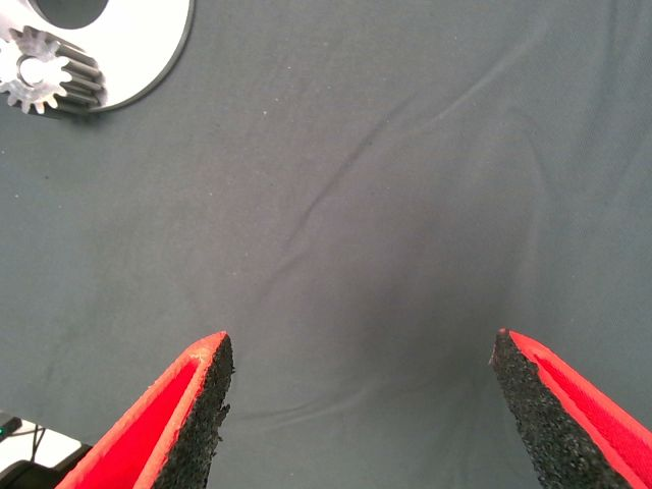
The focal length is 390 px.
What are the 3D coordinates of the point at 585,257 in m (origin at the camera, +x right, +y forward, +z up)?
(0.155, 0.236, -0.003)

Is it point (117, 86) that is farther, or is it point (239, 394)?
point (239, 394)

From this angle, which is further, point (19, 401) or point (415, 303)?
point (19, 401)

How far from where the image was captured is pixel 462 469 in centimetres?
26.4

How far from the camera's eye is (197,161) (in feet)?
0.770

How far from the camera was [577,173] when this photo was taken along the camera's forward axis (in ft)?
0.747

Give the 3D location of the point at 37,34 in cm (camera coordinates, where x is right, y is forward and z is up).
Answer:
(-14.4, 19.2, 10.7)

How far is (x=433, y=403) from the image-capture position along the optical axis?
257 millimetres

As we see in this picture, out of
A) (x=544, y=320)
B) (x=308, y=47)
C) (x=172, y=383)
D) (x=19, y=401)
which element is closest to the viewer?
(x=172, y=383)

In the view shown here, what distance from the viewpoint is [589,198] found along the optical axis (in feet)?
0.753

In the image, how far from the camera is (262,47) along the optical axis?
222 mm

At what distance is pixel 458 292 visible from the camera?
243 mm

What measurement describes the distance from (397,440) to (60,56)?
29.6 cm

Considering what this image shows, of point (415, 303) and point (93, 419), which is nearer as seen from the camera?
point (415, 303)

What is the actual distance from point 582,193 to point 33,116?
0.330m

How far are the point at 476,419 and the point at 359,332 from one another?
98 mm

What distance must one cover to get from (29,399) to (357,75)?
11.94 inches

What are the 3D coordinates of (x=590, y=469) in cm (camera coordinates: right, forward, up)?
(4.3, 6.4, -3.6)

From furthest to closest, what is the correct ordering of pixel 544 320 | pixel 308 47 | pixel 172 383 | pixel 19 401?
pixel 19 401
pixel 544 320
pixel 308 47
pixel 172 383

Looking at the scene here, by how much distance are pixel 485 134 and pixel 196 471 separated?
221 mm

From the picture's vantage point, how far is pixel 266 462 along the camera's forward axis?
10.63 inches

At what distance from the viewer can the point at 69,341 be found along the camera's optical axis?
257 mm

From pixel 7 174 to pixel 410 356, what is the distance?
275 millimetres
